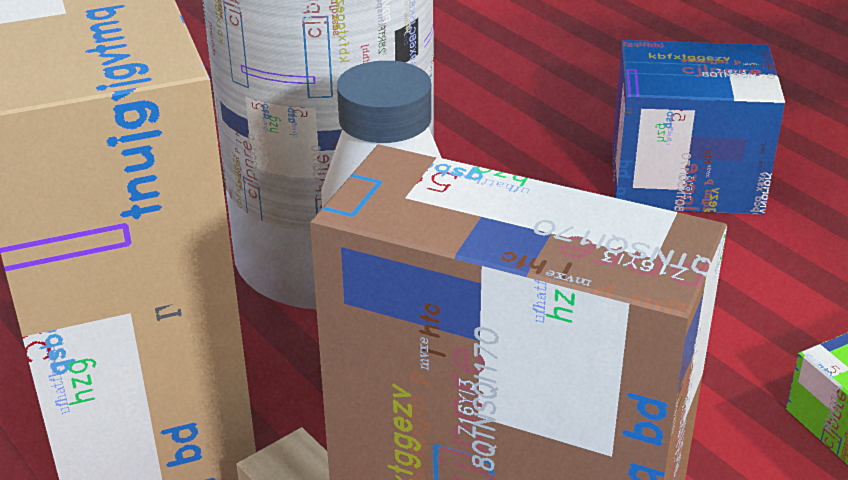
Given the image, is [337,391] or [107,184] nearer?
[337,391]

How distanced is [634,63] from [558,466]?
297mm

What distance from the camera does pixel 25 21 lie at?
380 mm

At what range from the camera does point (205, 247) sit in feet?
1.26

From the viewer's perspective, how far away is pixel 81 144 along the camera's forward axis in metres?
0.35

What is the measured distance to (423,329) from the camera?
0.30m

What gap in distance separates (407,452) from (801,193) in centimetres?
32.5

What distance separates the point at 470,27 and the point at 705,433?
33.4 centimetres

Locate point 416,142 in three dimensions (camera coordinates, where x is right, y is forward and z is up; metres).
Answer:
(-0.002, 0.404, 0.031)

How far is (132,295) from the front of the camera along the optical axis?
385mm

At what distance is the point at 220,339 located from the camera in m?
0.41

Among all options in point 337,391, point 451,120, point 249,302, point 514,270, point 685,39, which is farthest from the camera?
point 685,39

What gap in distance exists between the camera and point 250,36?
45.4 centimetres

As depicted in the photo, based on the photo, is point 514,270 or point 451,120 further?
point 451,120

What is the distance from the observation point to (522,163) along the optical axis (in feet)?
2.00

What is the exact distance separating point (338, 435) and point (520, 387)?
6.1 centimetres

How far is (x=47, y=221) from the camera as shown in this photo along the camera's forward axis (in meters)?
0.36

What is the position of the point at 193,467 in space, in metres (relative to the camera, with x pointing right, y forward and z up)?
(-0.079, 0.434, -0.078)

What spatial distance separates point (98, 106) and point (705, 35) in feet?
1.48

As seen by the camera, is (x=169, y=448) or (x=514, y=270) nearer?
(x=514, y=270)

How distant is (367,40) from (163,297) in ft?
0.41

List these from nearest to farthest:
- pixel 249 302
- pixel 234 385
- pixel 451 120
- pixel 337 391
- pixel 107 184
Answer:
pixel 337 391 → pixel 107 184 → pixel 234 385 → pixel 249 302 → pixel 451 120

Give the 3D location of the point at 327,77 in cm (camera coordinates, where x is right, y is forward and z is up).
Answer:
(-3.5, 45.8, 5.9)
